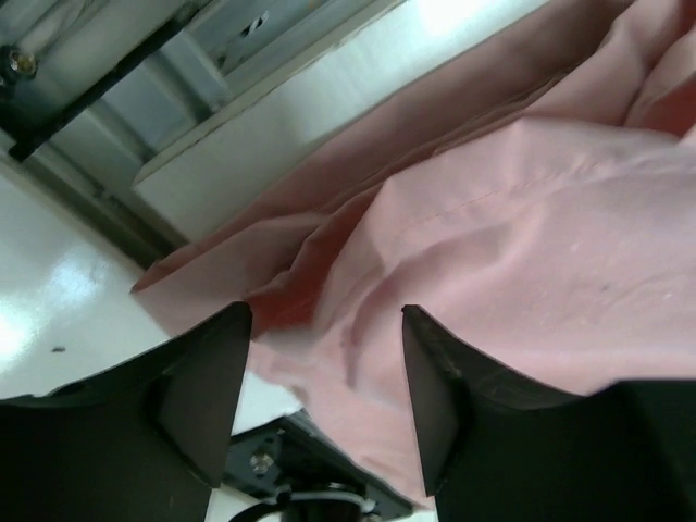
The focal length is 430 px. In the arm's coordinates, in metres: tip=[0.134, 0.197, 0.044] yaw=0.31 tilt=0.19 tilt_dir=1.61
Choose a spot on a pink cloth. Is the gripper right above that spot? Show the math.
Pink cloth: at (513, 196)
Spot straight below the gripper: (324, 308)
Error right in the image ≈ 0.059 m
Error up in the image ≈ 0.041 m
Image right, in the arm's axes = (cos(yaw), sin(yaw)) = (cos(0.31), sin(0.31)) = (0.952, 0.305)
Image up, in the arm's axes = (-sin(yaw), cos(yaw)) = (-0.305, 0.952)
Move = error right × image right + error up × image up = 0.059 × (0.952, 0.305) + 0.041 × (-0.305, 0.952) = (0.044, 0.057) m
Goal = tip + move = (0.134, 0.197) + (0.044, 0.057) = (0.178, 0.254) m
Distance to move = √(0.044² + 0.057²) = 0.072 m
Lined up (within 0.02 m)? 0.072 ≥ 0.02, so no
